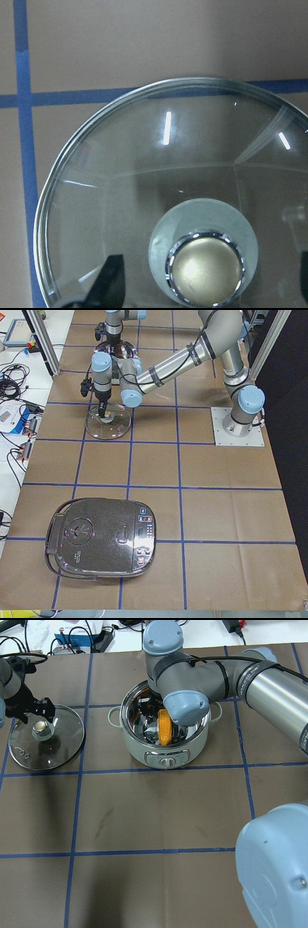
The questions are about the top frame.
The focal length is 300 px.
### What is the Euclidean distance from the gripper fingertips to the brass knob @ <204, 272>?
0.6 cm

